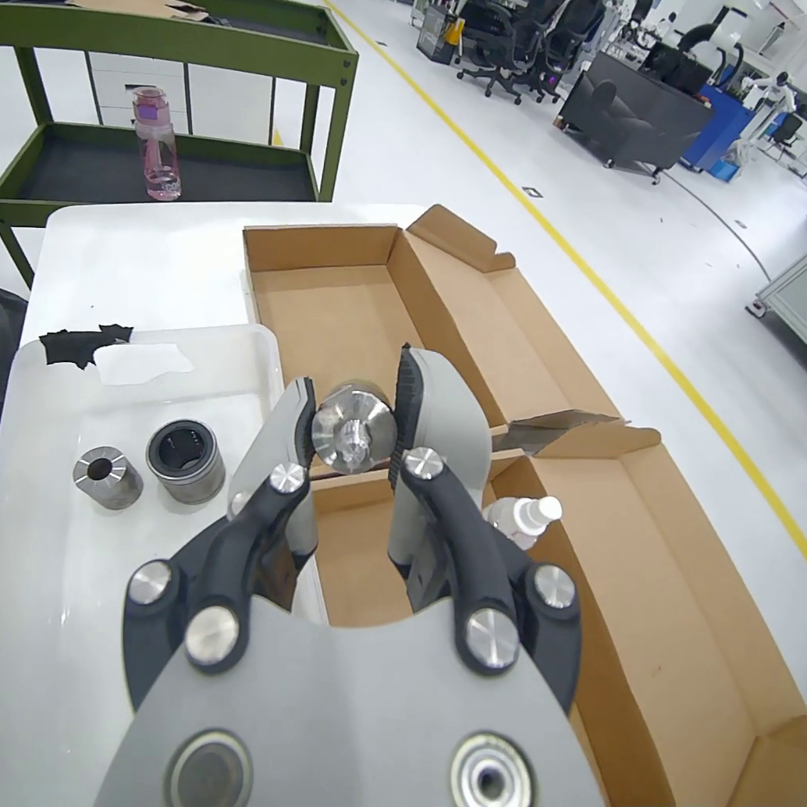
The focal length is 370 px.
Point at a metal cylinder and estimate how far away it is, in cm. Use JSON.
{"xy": [352, 440], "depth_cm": 10.5}
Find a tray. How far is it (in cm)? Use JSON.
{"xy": [40, 606], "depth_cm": 26.3}
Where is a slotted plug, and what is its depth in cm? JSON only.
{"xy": [108, 476], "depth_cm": 28.4}
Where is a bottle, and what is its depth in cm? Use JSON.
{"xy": [518, 518], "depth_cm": 26.0}
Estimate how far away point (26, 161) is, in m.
0.77
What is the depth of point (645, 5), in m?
2.65
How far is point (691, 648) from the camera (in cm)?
32.2
